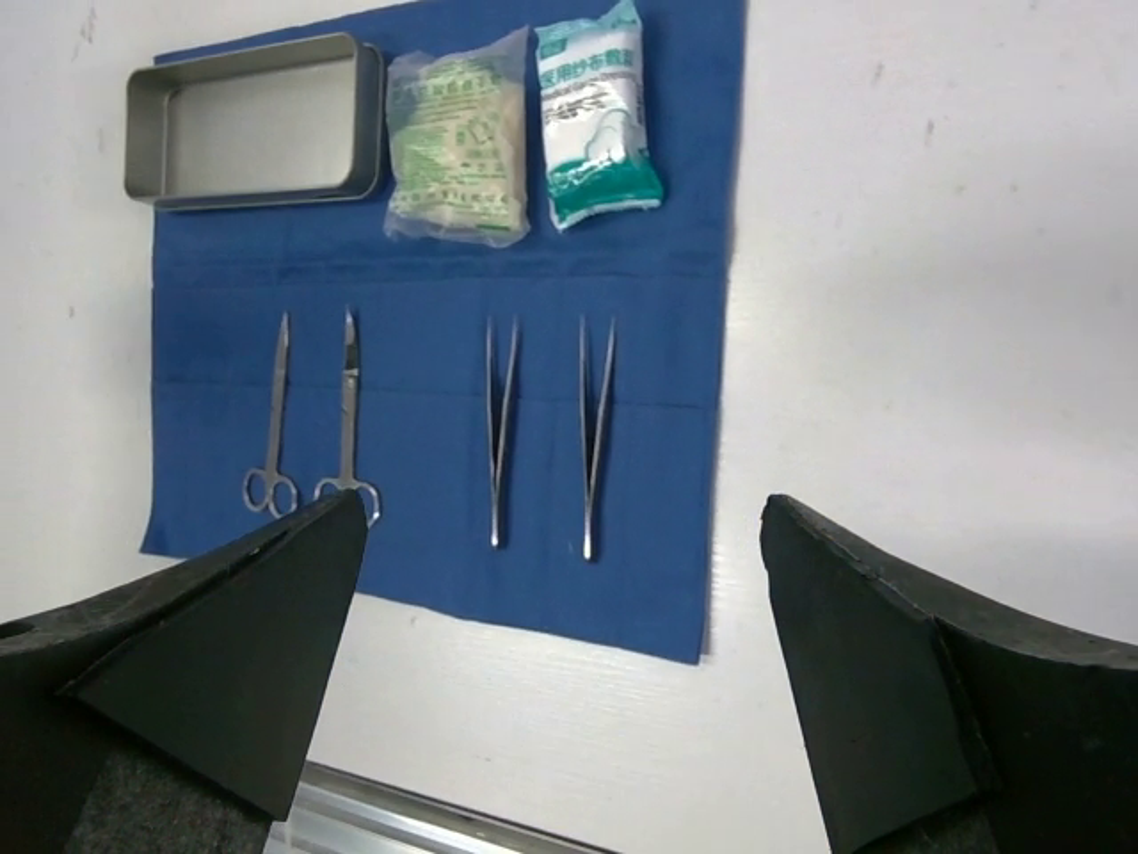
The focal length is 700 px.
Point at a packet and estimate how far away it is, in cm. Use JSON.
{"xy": [591, 61], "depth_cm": 34.1}
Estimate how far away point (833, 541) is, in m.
0.110
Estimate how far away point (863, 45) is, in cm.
31.5
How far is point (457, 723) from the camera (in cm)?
41.9
